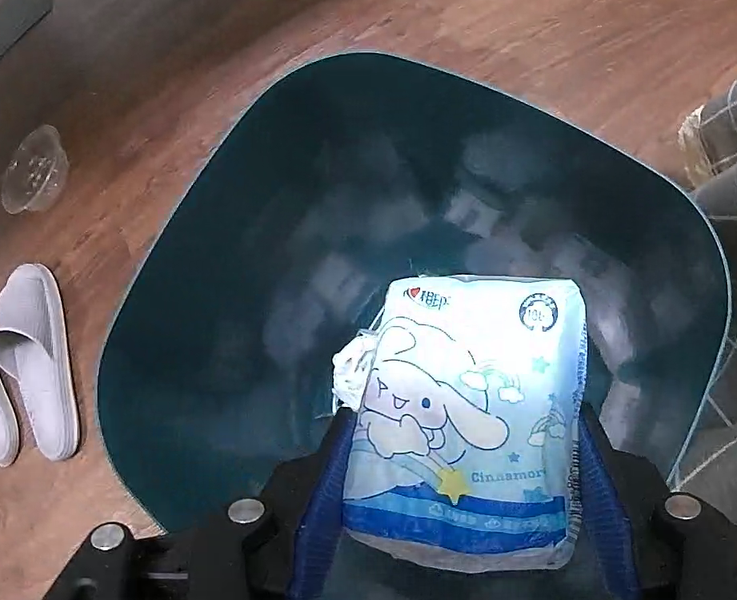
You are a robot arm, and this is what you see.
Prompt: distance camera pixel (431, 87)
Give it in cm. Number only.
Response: 20.7

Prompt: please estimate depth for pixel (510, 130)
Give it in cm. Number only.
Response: 20.5

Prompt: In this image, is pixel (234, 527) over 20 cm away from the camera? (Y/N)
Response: N

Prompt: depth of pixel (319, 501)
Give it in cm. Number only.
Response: 8.8

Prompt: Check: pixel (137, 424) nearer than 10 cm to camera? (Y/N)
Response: N

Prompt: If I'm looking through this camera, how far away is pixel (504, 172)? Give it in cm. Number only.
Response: 24.5

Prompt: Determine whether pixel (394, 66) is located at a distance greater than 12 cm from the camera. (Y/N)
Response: Y

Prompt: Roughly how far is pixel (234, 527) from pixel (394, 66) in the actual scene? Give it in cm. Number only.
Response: 19.6

